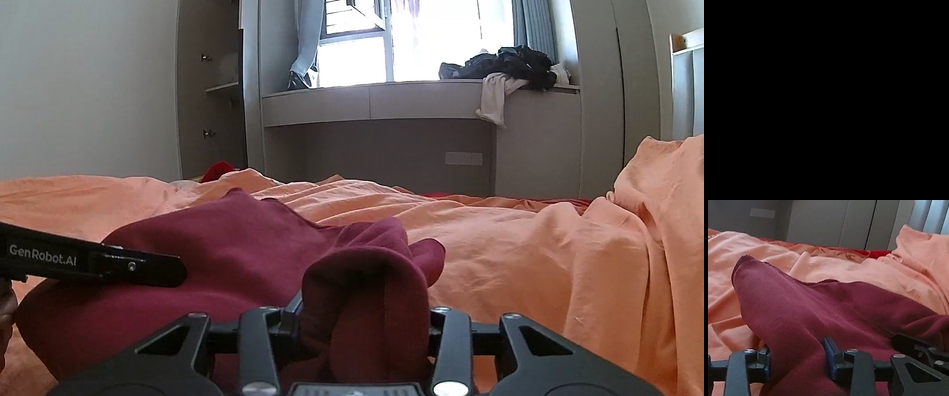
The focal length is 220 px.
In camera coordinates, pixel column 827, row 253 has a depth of 115 centimetres.
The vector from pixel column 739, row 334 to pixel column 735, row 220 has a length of 197 centimetres.
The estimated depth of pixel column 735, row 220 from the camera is 185 centimetres.
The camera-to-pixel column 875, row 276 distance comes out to 48 centimetres.
